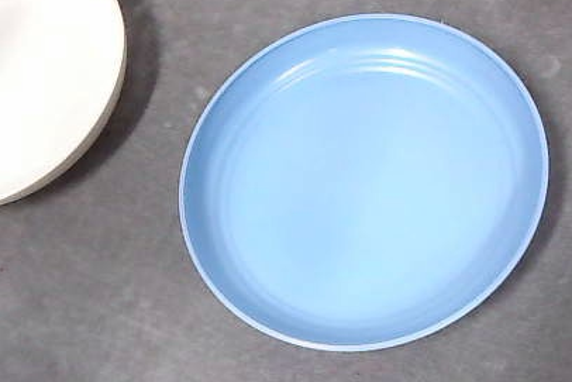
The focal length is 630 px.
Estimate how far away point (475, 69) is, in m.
0.356
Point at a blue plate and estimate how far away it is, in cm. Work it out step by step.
Position in the image: (365, 169)
Opposite edges: (181, 182), (545, 182)
Size in the image = 545 - 181 = 364 px
Actual size ≈ 19.8 cm
Distance = focal length × actual size / size in the image = 630 × 19.8 / 364 = 34.3 cm
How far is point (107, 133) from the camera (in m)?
0.423
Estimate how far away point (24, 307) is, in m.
0.395
